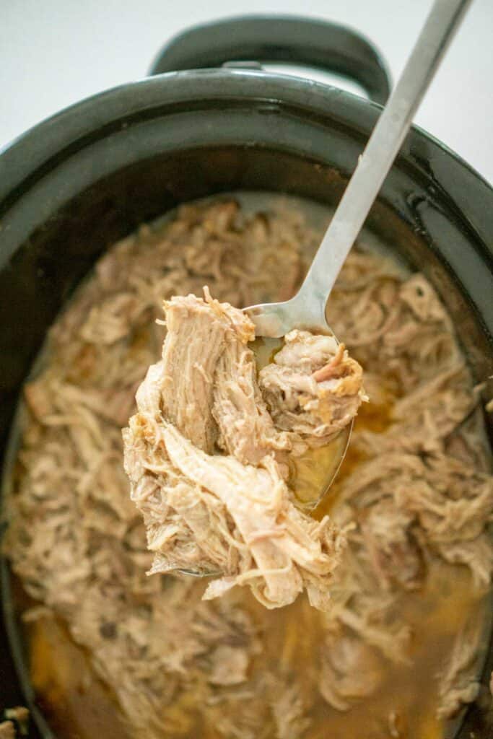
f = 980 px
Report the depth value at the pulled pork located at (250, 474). Around 372 mm.
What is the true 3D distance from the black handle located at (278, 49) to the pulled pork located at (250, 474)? Around 202 mm.
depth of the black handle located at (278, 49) Around 449 mm.
